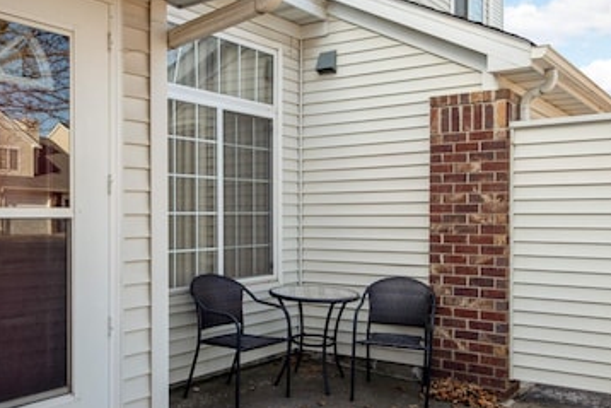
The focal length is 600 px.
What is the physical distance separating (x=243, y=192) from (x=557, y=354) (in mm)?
2794

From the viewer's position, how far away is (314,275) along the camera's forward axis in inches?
221

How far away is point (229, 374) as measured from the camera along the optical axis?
193 inches

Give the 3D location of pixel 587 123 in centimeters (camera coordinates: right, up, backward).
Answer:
(191, 54, -405)

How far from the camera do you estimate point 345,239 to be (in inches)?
213

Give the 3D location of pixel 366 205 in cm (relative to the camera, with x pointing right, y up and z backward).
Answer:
(53, -2, -527)

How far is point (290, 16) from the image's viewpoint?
5.45 m

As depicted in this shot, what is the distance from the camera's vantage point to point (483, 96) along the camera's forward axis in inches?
178

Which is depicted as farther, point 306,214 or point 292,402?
point 306,214

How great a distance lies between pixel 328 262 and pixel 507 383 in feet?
6.20

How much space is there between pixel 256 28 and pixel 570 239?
3078mm

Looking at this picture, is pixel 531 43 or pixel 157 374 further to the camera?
pixel 531 43

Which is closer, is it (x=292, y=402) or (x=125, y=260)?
(x=125, y=260)

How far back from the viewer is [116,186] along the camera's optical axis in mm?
2693

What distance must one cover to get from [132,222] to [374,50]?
3155 millimetres

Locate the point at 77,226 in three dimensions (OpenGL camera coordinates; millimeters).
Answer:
(-952, -96, -2558)

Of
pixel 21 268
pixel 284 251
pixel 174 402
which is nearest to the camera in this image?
pixel 21 268

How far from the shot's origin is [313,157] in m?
5.64

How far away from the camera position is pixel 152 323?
2.89m

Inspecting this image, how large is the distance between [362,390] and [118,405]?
2385 mm

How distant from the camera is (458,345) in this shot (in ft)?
15.0

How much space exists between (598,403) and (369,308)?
1813 mm

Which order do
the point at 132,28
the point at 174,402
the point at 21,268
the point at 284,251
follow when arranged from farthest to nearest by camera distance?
the point at 284,251 > the point at 174,402 > the point at 132,28 > the point at 21,268
